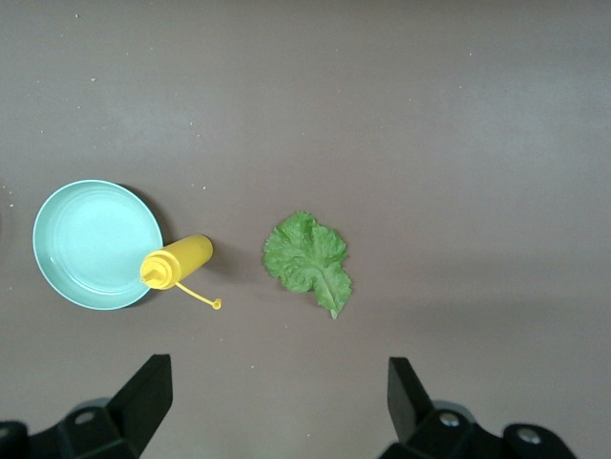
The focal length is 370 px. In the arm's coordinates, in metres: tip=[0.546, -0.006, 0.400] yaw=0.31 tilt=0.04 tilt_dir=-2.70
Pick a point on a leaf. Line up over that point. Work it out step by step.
Leaf: pixel (304, 252)
Going straight down, the gripper lands at: (308, 239)
Error right in the picture ~ -0.007 m
Error up in the picture ~ -0.021 m
Picture right, in the arm's axes = (cos(yaw), sin(yaw)) = (cos(0.31), sin(0.31)) = (0.952, 0.305)
Picture up, in the arm's axes = (-sin(yaw), cos(yaw)) = (-0.305, 0.952)
Move = error right * picture right + error up * picture up = -0.007 * (0.952, 0.305) + (-0.021) * (-0.305, 0.952) = (0.000, -0.022) m
New position = tip + move = (0.546, -0.006) + (0.000, -0.022) = (0.546, -0.028) m
Length of the move = sqrt(0.000**2 + (-0.022)**2) = 0.022 m
Lined up before the move (within 0.02 m)? 0.022 >= 0.02, so no
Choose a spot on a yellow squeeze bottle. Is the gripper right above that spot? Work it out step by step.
Yellow squeeze bottle: pixel (168, 265)
Going straight down, the gripper lands at: (308, 239)
Error right in the picture ~ -0.155 m
Error up in the picture ~ -0.007 m
Picture right, in the arm's axes = (cos(yaw), sin(yaw)) = (cos(0.31), sin(0.31)) = (0.952, 0.305)
Picture up, in the arm's axes = (-sin(yaw), cos(yaw)) = (-0.305, 0.952)
Move = error right * picture right + error up * picture up = -0.155 * (0.952, 0.305) + (-0.007) * (-0.305, 0.952) = (-0.145, -0.054) m
New position = tip + move = (0.546, -0.006) + (-0.145, -0.054) = (0.401, -0.060) m
Length of the move = sqrt((-0.145)**2 + (-0.054)**2) = 0.155 m
Lined up (within 0.02 m)? 0.155 >= 0.02, so no
